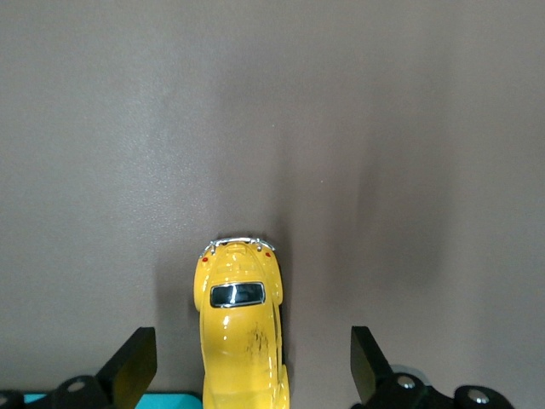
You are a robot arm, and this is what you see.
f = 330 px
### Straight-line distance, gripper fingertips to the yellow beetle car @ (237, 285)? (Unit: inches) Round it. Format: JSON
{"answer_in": 1}

